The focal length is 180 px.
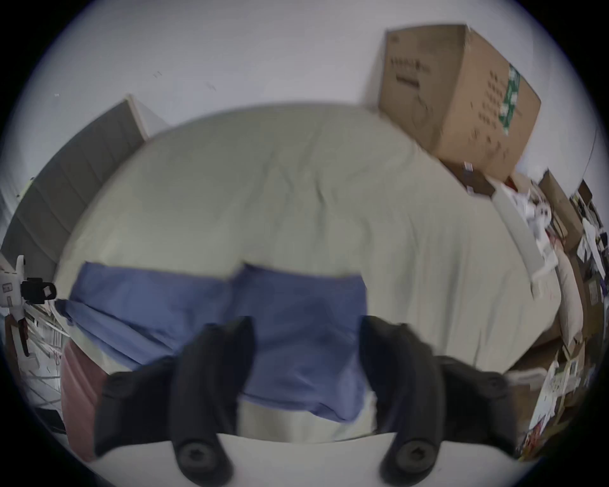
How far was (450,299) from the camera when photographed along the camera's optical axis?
0.678 ft

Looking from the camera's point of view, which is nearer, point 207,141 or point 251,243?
point 251,243

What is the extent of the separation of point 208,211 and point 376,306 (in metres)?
0.323

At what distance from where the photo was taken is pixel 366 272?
239mm

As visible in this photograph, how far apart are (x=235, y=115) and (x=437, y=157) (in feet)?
2.852

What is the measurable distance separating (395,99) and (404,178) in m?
0.598

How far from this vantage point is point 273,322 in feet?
0.645

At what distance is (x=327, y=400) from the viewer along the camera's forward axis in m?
0.149

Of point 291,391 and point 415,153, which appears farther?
point 415,153

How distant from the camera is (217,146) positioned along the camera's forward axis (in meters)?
0.473

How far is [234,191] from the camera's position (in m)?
0.337

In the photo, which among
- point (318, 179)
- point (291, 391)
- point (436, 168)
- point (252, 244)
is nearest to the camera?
point (291, 391)

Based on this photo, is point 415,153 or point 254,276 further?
point 415,153

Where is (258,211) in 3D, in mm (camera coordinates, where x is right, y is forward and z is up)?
(-80, 302, 55)

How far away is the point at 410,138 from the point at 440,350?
0.678 meters

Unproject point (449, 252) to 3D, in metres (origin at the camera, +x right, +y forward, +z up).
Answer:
(0.256, 0.252, -0.016)

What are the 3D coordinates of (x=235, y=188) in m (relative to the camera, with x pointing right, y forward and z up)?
(-0.142, 0.342, 0.114)

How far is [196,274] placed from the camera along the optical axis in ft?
0.776

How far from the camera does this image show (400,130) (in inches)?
22.21

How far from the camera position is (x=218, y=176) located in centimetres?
37.1

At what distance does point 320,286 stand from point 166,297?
231mm

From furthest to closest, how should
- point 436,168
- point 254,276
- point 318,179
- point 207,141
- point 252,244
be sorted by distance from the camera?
point 207,141 → point 436,168 → point 318,179 → point 252,244 → point 254,276

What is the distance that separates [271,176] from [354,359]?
1.165 ft
